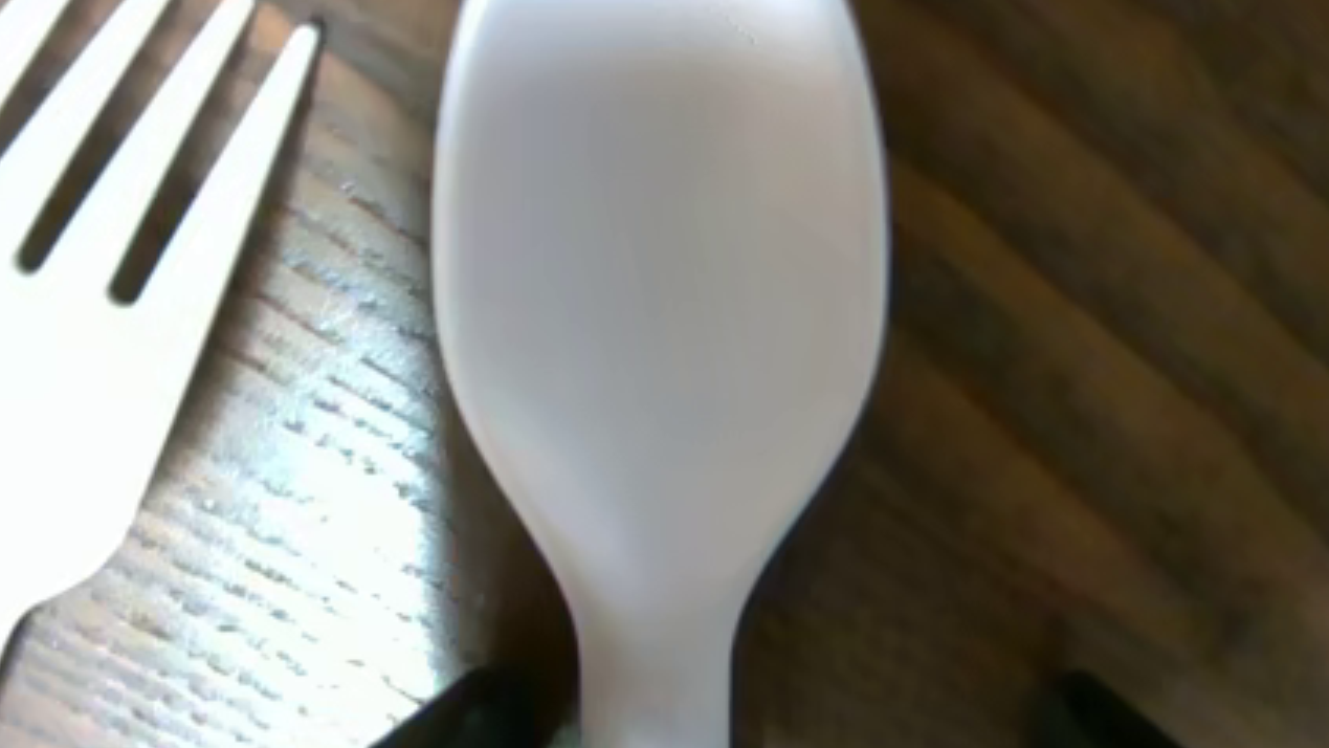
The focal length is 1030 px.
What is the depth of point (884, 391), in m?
0.088
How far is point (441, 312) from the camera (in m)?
0.078
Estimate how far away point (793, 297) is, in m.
0.076
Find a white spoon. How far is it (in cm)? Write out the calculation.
Position in the image: (658, 190)
Opposite edges: (450, 375), (871, 375)
Size in the image = 871 - 450 = 421 px
True size: about 3.2 cm
Distance from the camera = focal length * true size / size in the image = 1030 * 3.2 / 421 = 7.8 cm
